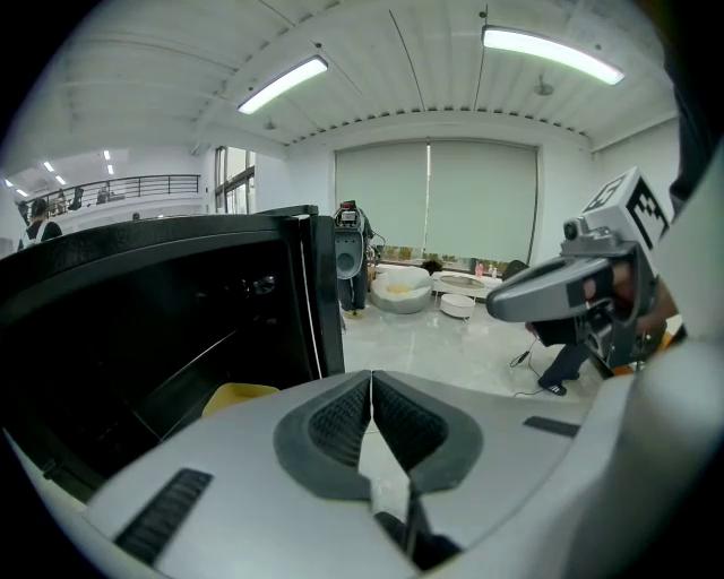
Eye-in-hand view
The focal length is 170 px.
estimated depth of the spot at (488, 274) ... 2.51 metres
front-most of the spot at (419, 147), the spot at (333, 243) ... the spot at (333, 243)
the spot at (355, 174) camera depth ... 2.80 metres
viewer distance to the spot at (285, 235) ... 0.23 metres
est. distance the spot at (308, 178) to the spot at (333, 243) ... 3.64 metres
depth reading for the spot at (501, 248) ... 2.25 metres
